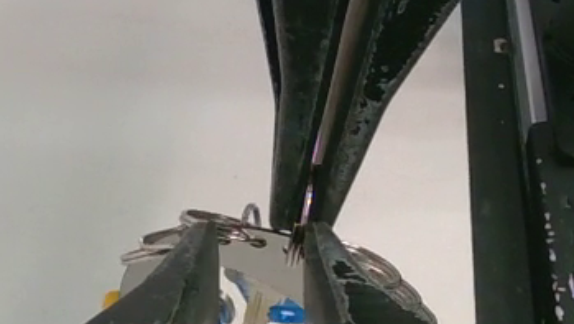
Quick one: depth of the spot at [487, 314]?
around 37.3 cm
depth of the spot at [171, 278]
around 11.0 cm
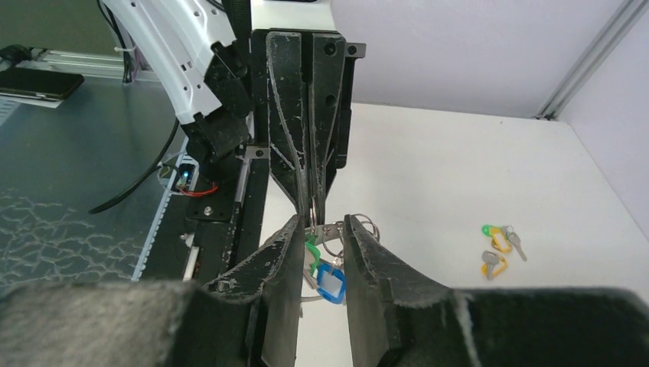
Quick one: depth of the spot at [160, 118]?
around 65.8 cm
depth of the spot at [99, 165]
around 57.0 cm
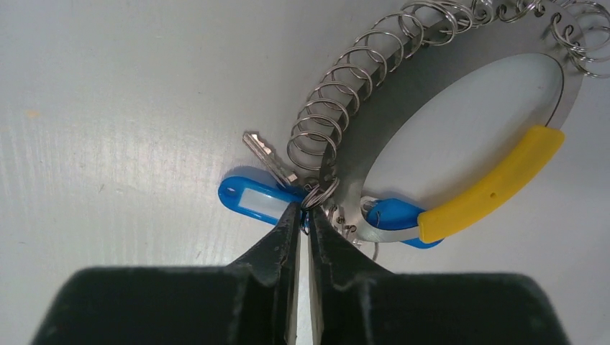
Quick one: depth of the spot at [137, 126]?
around 13.5 cm
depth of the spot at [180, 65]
around 12.6 cm
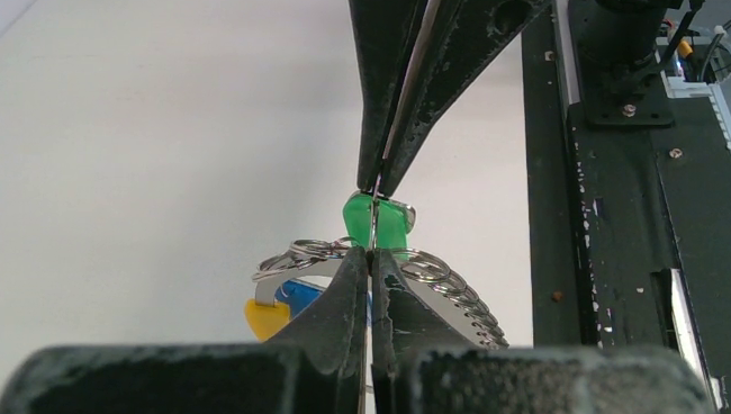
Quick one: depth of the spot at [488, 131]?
around 43.8 cm
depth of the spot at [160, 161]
around 48.3 cm
